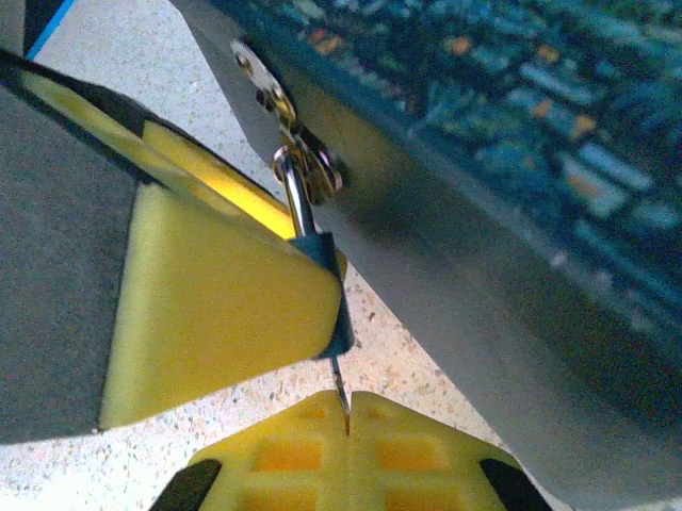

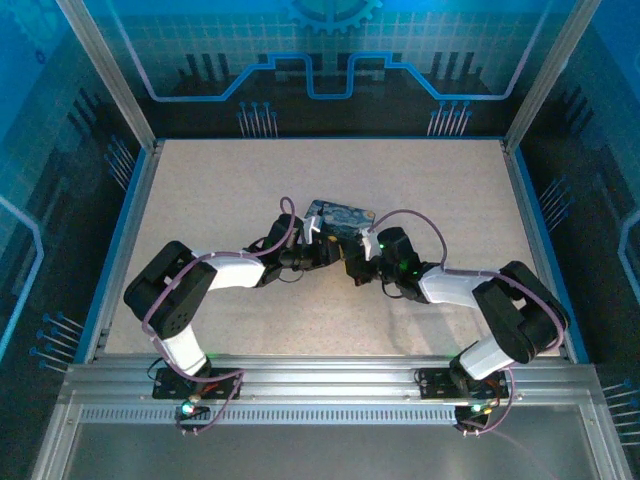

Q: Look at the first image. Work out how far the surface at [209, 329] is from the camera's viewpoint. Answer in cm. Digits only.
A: 6.1
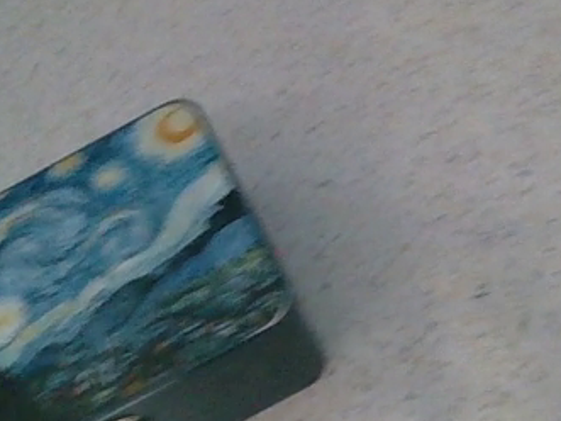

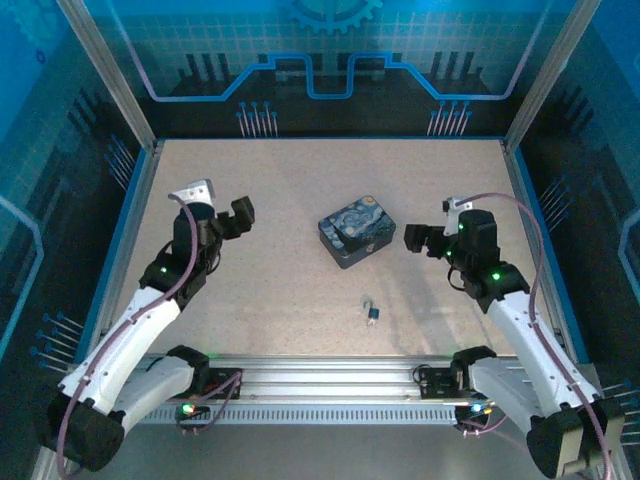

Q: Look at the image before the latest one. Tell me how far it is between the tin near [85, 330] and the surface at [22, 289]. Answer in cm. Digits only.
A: 3.9
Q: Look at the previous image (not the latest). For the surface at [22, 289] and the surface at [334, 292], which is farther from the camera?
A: surface at [334, 292]
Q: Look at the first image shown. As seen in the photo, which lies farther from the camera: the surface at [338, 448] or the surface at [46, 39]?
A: surface at [46, 39]
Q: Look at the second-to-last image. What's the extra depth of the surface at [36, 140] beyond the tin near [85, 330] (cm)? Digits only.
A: 17.9
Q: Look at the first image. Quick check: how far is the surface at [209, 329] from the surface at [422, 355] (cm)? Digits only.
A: 9.9
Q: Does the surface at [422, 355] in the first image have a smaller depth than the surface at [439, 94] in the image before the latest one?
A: Yes.
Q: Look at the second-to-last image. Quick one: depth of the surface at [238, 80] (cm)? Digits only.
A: 41.7
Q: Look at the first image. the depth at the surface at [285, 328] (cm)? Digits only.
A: 7.1
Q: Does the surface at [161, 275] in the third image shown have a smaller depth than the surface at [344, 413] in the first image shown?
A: No.
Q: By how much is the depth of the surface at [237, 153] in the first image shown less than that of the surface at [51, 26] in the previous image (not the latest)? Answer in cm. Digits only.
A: 26.2
